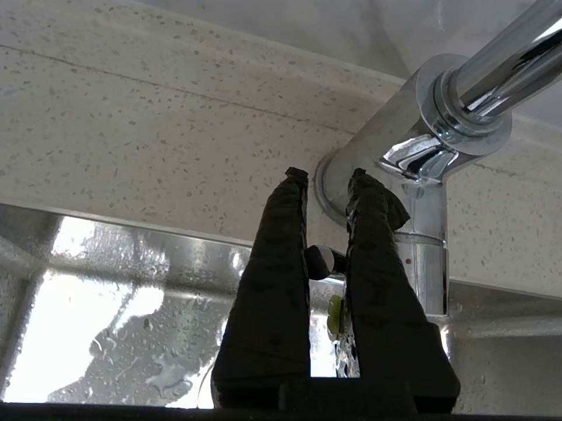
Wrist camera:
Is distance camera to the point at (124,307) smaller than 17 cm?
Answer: no
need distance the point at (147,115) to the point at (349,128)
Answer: 12.0 cm
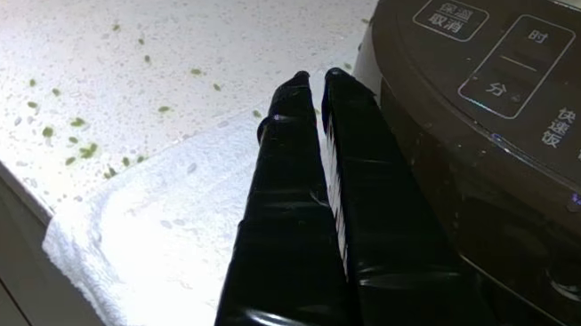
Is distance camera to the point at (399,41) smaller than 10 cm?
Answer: no
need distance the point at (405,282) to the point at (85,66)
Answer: 43.6 cm
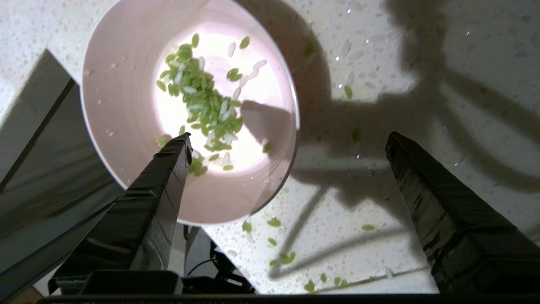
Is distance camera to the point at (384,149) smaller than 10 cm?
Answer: no
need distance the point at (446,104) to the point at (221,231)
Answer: 16.4 cm
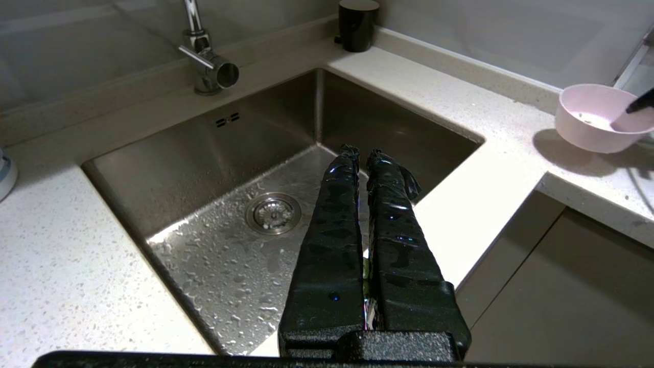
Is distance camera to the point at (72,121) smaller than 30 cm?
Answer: no
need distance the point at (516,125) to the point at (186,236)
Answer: 63.2 cm
